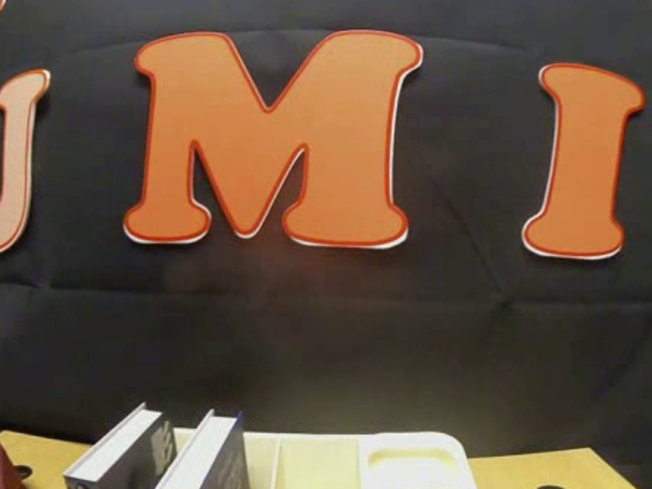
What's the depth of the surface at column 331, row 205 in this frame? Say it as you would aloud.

Fifty-six centimetres

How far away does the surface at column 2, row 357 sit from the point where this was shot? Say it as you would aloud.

Sixty-four centimetres

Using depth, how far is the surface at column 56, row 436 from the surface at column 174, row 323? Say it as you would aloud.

Thirty-nine centimetres

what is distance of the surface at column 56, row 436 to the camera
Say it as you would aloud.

Sixty-nine centimetres

